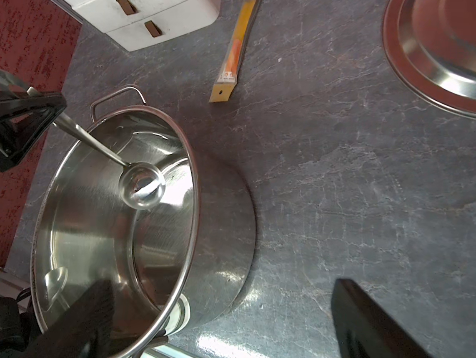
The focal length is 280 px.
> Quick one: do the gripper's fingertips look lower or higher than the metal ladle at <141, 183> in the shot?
Lower.
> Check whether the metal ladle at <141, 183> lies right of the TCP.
nope
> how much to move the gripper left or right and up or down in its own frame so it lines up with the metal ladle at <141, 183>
136 mm left and 192 mm down.
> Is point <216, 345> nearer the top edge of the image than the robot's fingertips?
Nope.
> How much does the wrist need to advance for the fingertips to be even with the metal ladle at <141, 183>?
337 mm.
